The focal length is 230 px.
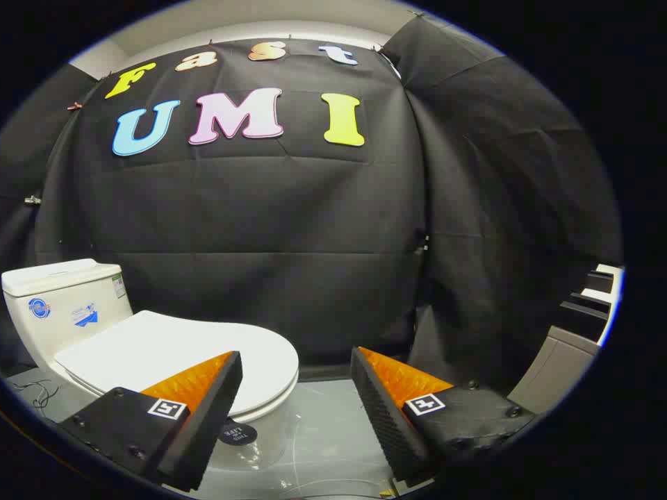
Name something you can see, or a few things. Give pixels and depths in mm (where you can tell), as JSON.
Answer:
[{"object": "thin cable", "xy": [40, 398]}, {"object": "grey floor", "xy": [325, 423], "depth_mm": 464}]

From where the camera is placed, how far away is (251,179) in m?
0.717

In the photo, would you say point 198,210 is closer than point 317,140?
Yes

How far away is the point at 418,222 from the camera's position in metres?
0.889

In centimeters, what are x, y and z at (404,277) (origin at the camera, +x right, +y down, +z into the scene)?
(29.2, 12.4, 89.9)

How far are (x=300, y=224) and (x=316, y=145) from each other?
0.354m

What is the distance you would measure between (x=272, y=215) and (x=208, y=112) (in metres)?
0.575

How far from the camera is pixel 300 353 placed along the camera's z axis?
0.791 meters

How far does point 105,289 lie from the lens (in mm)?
276

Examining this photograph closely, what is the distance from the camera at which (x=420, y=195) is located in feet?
2.898

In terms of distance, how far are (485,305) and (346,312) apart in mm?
524

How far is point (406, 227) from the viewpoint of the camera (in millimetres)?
877

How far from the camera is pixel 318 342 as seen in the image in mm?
810

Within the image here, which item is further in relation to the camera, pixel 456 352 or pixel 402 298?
pixel 402 298

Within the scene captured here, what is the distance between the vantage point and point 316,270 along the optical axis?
79.4 cm

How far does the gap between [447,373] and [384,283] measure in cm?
51.8

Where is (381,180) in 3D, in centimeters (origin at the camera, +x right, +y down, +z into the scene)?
(19.2, -30.6, 84.0)
